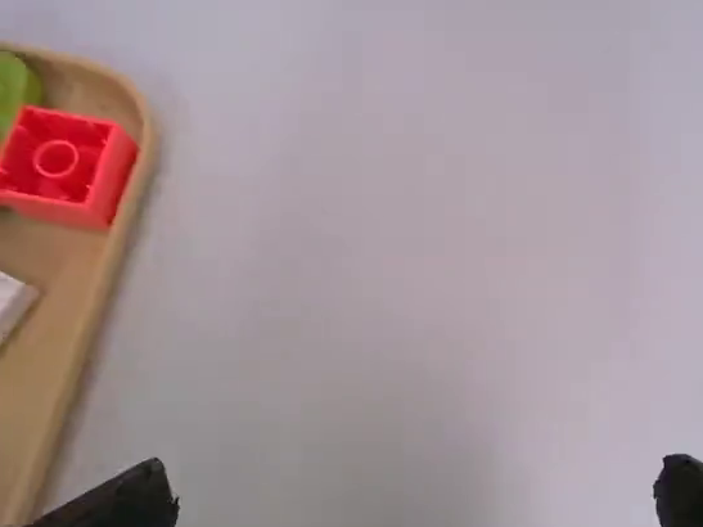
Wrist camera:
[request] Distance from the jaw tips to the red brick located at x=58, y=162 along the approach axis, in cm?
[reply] Around 9.5 centimeters
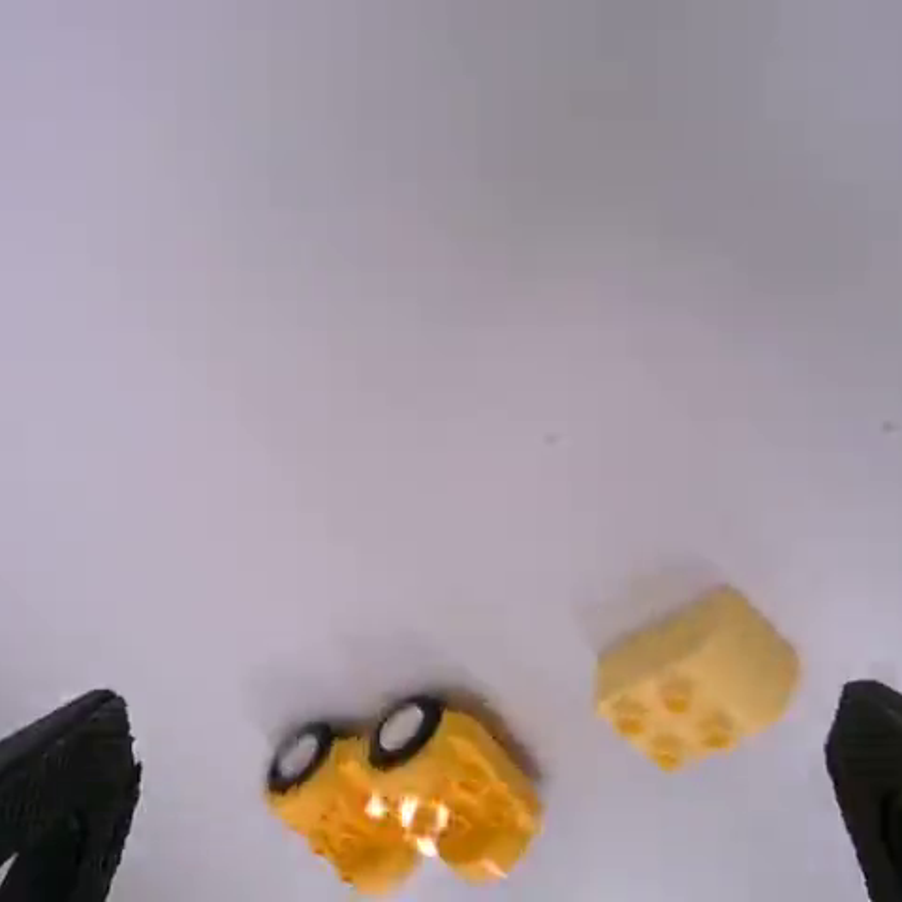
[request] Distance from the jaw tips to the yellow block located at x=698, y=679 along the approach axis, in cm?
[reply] Around 7.9 centimeters
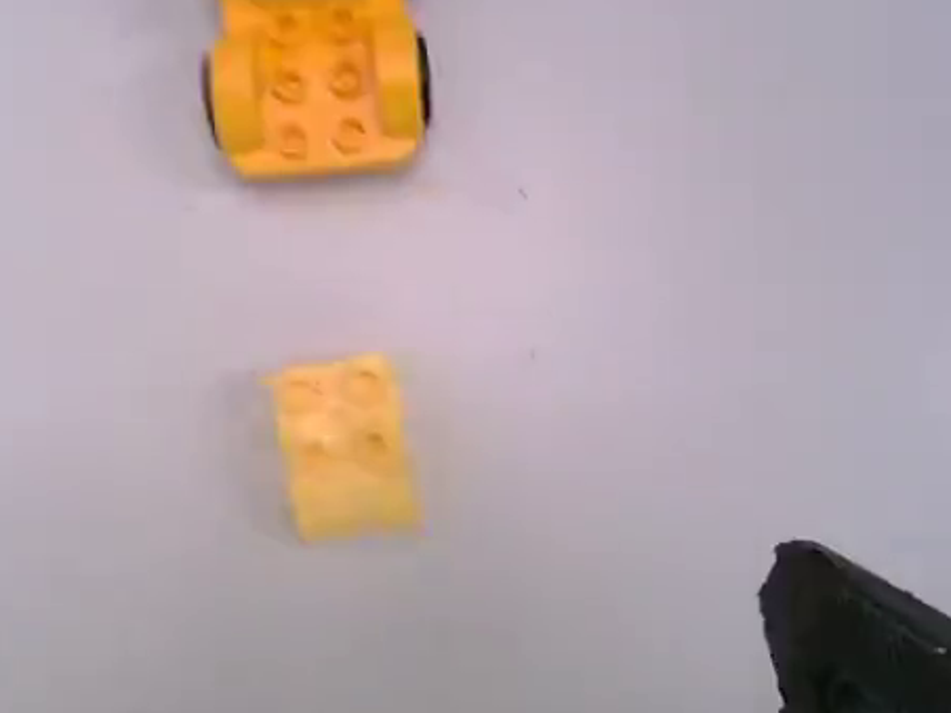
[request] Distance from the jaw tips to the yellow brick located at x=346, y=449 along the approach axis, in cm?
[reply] Around 10.2 centimeters
